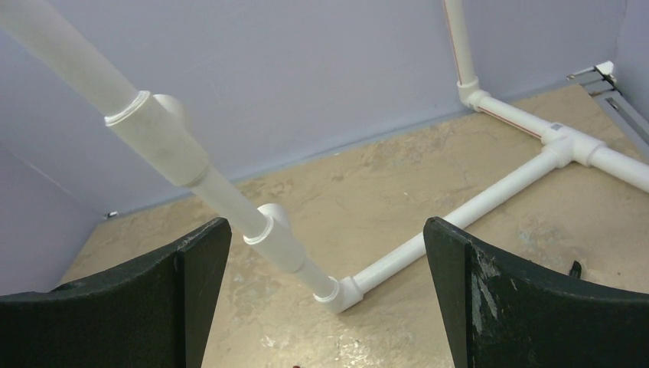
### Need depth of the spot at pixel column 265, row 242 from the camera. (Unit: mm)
roughly 297 millimeters

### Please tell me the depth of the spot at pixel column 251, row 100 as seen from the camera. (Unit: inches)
roughly 24.5 inches

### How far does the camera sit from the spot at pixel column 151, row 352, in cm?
roughly 8.4 centimeters

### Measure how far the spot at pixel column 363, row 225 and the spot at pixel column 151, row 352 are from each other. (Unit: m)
roughly 0.426 meters

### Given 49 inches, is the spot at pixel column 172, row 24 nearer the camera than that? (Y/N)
Y

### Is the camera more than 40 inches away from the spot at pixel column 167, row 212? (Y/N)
N

